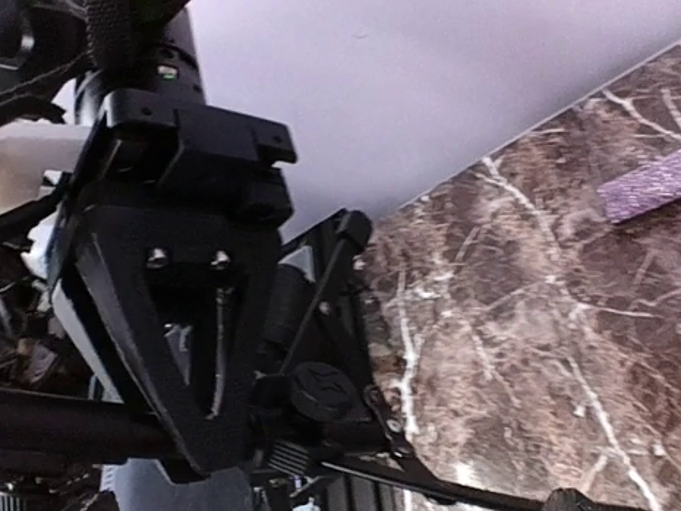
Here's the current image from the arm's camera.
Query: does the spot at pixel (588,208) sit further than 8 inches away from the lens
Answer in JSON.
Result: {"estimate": true}
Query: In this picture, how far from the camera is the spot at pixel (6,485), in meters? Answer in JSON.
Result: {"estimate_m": 0.099}
